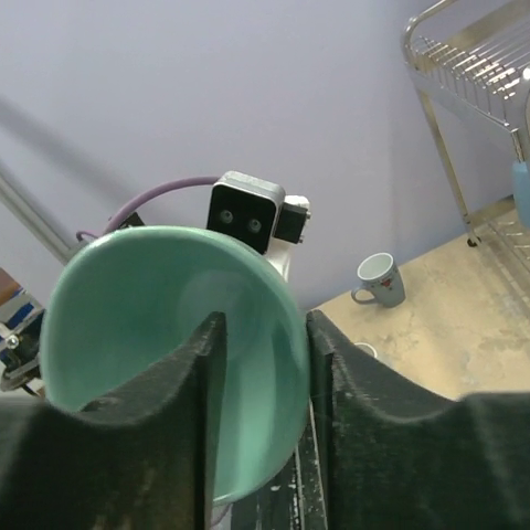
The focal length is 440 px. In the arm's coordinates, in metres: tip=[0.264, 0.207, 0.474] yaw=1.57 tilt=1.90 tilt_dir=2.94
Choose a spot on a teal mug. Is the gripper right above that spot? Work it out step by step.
Teal mug: pixel (140, 287)
Where the gripper would land: (268, 320)
Gap right in the image ≈ -0.036 m
Gap up in the image ≈ 0.010 m
Image right, in the arm's axes = (cos(yaw), sin(yaw)) = (cos(1.57), sin(1.57)) = (0.001, 1.000)
Image up, in the arm's axes = (-sin(yaw), cos(yaw)) = (-1.000, 0.001)
Move = gap right × image right + gap up × image up = -0.036 × (0.001, 1.000) + 0.010 × (-1.000, 0.001) = (-0.010, -0.036) m
New position = tip + move = (0.264, 0.207) + (-0.010, -0.036) = (0.254, 0.171) m
Distance to move = √((-0.010)² + (-0.036)²) = 0.037 m
Lined up (within 0.02 m)? 0.037 ≥ 0.02, so no
